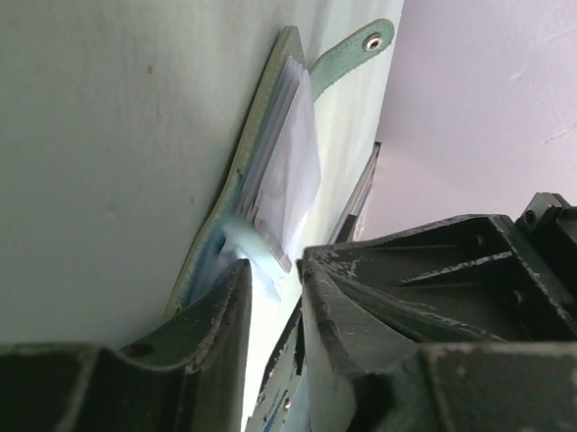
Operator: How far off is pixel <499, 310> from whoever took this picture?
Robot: About 15.9 centimeters.
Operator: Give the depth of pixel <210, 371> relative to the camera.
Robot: About 6.5 centimeters.
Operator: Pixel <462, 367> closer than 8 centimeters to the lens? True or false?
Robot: True.
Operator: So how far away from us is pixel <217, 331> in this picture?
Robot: About 8.4 centimeters.
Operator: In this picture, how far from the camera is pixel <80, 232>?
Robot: About 7.4 centimeters.
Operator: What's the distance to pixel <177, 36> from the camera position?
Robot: About 8.8 centimeters.
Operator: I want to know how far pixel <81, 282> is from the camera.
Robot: About 7.8 centimeters.
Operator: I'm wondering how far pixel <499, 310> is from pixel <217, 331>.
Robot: About 12.0 centimeters.
